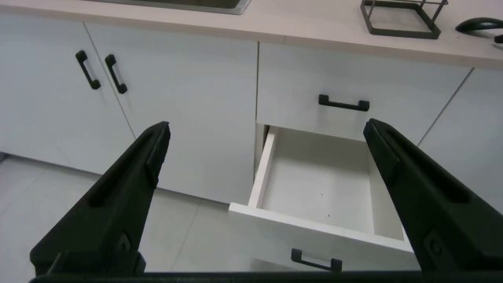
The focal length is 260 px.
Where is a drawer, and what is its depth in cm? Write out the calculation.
Location: (407, 89)
Opposite edges: (258, 85), (443, 107)
Size in pixels = sqrt((443 - 258)^2 + (107 - 85)^2) = 186 px
True size ≈ 36.9 cm
Distance = focal length * true size / size in pixels = 260 * 36.9 / 186 = 51.6 cm
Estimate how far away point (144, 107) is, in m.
0.681
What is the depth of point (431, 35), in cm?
44.0
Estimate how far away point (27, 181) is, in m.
1.121
